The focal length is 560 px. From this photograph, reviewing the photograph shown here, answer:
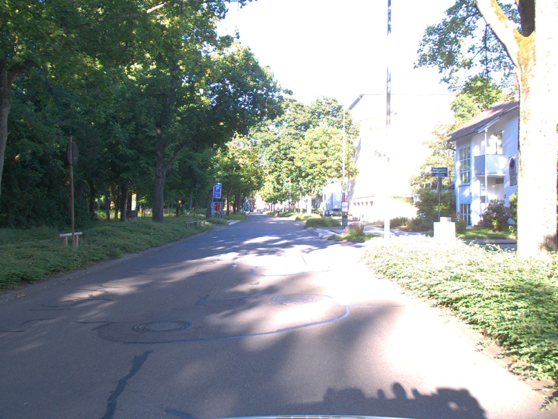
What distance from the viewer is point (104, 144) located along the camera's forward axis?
1250 inches

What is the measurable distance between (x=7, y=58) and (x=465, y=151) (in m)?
28.1

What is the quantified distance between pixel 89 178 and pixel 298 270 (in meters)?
22.0

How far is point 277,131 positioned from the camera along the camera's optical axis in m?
67.2

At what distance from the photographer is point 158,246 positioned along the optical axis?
2283 centimetres

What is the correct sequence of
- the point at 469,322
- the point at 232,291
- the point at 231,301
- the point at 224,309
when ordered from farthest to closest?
the point at 232,291
the point at 231,301
the point at 224,309
the point at 469,322

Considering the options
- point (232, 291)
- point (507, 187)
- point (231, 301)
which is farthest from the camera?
point (507, 187)

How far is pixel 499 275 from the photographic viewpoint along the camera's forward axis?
716 centimetres

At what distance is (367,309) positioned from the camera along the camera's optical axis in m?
8.61

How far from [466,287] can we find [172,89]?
20443 mm

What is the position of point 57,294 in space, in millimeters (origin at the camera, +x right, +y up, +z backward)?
(-4065, -1489, -10428)

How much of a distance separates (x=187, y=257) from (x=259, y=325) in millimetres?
11169

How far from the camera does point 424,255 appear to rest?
36.4ft

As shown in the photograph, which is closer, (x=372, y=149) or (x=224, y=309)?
(x=224, y=309)

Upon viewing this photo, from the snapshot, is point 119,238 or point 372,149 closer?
point 119,238

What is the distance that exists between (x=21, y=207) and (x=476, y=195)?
24805 mm

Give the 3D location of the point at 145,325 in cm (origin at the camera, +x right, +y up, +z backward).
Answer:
(-173, -144, -738)

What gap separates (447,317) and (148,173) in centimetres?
2908

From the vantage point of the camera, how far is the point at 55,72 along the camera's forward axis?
14918mm

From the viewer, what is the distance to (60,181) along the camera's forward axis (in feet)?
96.0

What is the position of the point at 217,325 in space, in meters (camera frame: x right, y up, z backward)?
(-0.79, -1.44, -7.33)

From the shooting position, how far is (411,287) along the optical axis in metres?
10.2

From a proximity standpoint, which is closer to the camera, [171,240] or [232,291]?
[232,291]
